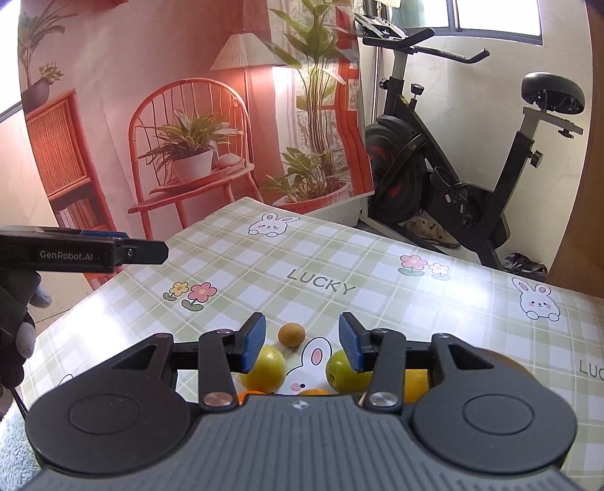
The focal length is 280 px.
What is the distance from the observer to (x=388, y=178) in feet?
3.713

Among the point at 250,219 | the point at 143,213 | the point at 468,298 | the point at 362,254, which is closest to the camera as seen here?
the point at 468,298

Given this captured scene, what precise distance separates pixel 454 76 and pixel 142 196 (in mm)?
1309

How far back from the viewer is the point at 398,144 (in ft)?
3.385

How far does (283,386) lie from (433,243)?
1145mm

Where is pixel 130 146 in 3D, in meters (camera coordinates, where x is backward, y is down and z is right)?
(-0.673, -0.299, -0.494)

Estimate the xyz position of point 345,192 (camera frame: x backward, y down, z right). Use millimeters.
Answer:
(-1133, -236, 185)

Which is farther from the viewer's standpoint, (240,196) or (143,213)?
(240,196)

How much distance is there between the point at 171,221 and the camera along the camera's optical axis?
853 mm

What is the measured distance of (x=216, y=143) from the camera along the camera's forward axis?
32.41 inches

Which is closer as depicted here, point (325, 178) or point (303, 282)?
point (303, 282)

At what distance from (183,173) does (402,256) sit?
27.73 inches

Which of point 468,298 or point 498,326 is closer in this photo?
point 498,326

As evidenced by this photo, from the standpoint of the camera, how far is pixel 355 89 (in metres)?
0.993

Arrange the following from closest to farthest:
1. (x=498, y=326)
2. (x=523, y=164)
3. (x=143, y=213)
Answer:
(x=498, y=326), (x=523, y=164), (x=143, y=213)

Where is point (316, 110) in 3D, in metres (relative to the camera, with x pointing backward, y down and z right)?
(-0.980, -0.527, 0.061)

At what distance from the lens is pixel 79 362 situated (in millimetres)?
254

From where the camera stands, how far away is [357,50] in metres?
0.877

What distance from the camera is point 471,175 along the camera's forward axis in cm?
106.3

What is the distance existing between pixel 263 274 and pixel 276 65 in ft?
2.513

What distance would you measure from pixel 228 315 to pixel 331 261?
161 mm

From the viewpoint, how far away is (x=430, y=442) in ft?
0.125

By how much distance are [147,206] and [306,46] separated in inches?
30.06
